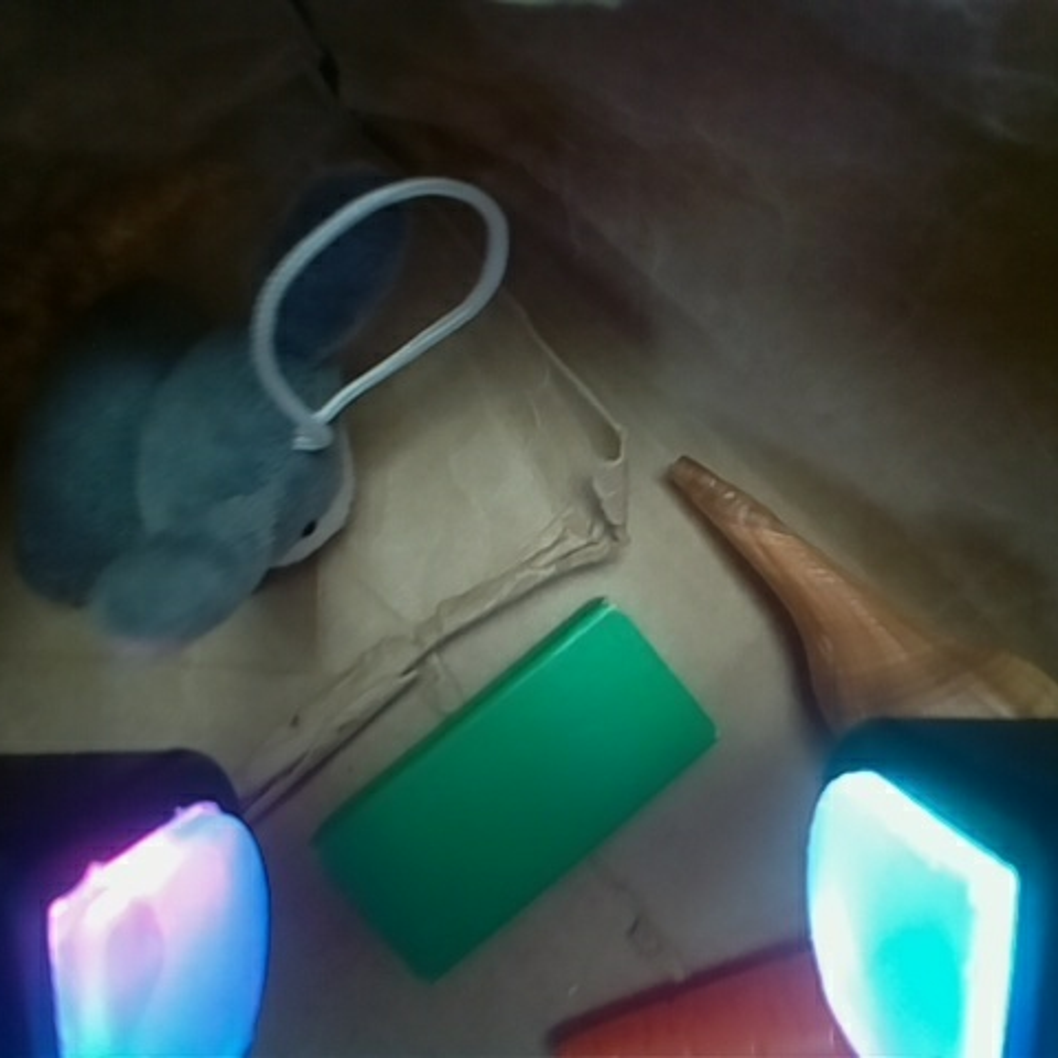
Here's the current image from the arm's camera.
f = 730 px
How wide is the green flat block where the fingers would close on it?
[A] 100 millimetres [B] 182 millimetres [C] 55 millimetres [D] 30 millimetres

D

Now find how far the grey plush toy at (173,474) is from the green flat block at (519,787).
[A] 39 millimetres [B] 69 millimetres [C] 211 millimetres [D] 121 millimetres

B

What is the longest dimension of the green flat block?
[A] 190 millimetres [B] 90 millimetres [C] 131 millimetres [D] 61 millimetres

D

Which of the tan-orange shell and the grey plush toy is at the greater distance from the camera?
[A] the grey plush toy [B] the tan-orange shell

B

